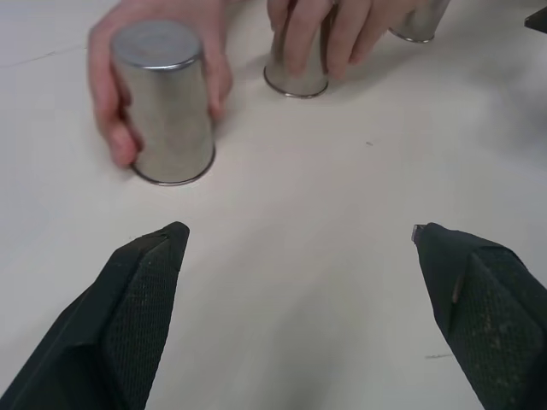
1. Ranking the point at (474, 377) and the point at (179, 91) by distance from the camera, which comes out farther?
point at (179, 91)
2. Verify: the point at (374, 42) has smaller depth from the camera than the point at (501, 343). Write 1 for yes and 0 for no.
0
3. Guess how far the point at (364, 90) is from the lens. Use centimeters. A rough figure will do. Leave out the unit.
31
4. is the point at (455, 238) further away than 20cm from cam
Write 1 for yes and 0 for no.
0
5. Taking 8cm as the threshold, is the point at (255, 383) beyond it from the camera? Write 1 for yes and 0 for no.
1
